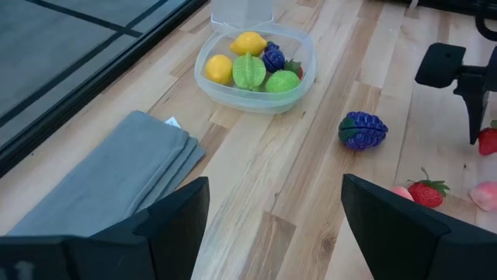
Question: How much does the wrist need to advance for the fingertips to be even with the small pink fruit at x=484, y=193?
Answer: Approximately 14.4 centimetres

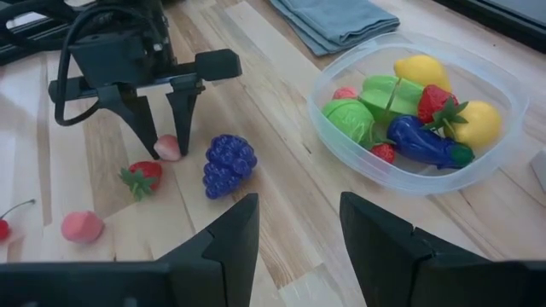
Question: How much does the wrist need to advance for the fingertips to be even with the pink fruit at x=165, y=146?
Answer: Approximately 18.6 centimetres

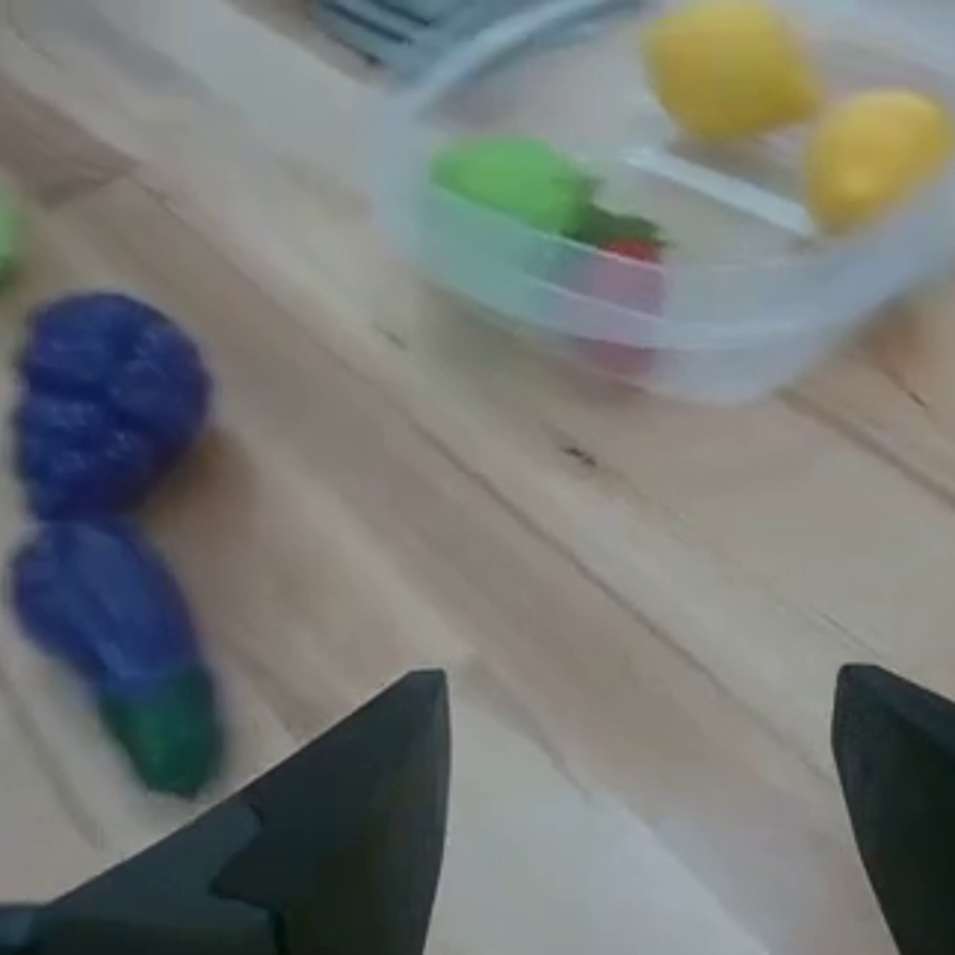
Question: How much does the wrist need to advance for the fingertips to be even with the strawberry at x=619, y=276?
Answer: Approximately 13.6 centimetres

